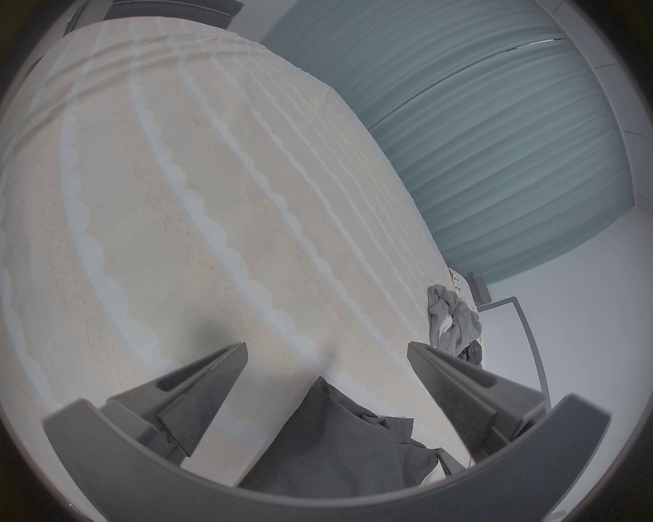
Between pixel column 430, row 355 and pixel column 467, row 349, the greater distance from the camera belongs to pixel column 467, row 349.
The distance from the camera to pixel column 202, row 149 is 12.5 cm.
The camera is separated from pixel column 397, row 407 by 19.0 cm.
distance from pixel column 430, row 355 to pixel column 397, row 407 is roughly 20.1 cm
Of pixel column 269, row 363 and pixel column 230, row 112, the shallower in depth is pixel column 269, row 363.
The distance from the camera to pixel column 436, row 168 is 110.2 cm.
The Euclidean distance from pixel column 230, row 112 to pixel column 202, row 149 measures 9.0 cm.
